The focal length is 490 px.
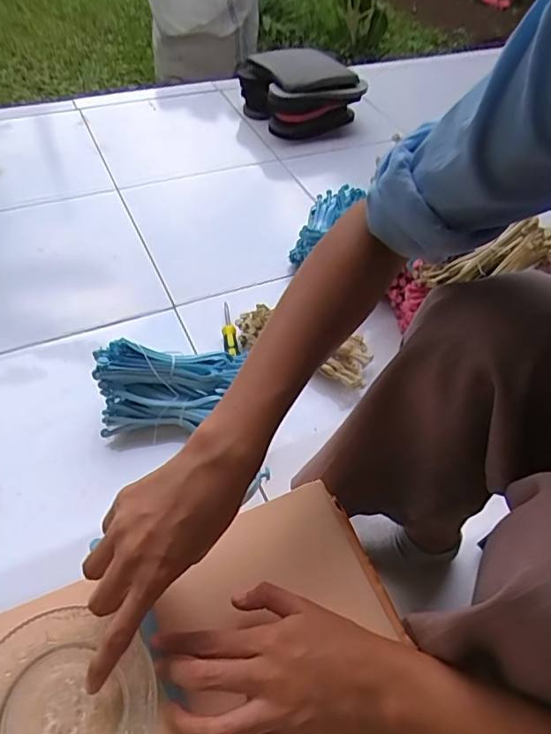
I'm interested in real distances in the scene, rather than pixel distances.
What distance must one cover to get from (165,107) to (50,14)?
138.6 centimetres

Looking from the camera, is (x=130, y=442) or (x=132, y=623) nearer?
(x=132, y=623)

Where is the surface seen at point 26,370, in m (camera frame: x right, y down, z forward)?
(-0.367, 0.005, 0.724)

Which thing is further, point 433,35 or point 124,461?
point 433,35

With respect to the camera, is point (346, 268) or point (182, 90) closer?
point (346, 268)

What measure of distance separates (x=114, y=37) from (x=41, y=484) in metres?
2.191

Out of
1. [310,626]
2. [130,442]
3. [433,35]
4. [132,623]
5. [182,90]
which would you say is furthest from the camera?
[433,35]

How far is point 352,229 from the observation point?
1.169 feet

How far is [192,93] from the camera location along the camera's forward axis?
1324 mm

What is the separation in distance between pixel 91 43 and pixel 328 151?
148.4 centimetres

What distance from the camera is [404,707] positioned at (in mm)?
294

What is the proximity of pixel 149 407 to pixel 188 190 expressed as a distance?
0.709 meters

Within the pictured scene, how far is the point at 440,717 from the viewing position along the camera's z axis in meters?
0.284

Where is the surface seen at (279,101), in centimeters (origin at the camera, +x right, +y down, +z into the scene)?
(0.9, -60.2, 112.6)

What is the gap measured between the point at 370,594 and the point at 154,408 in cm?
40.7

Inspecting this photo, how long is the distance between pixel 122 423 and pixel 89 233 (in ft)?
2.117

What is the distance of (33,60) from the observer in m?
1.894

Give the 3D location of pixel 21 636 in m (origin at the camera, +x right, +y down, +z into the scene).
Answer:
(-0.169, 0.179, 0.323)

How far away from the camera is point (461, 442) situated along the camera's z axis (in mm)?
368

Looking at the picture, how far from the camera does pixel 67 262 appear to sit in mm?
1278

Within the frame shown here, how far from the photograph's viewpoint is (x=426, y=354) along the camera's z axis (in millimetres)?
336

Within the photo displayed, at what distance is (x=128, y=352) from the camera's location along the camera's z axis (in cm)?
66.0

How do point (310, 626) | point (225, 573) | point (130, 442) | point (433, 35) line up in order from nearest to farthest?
point (310, 626), point (225, 573), point (130, 442), point (433, 35)
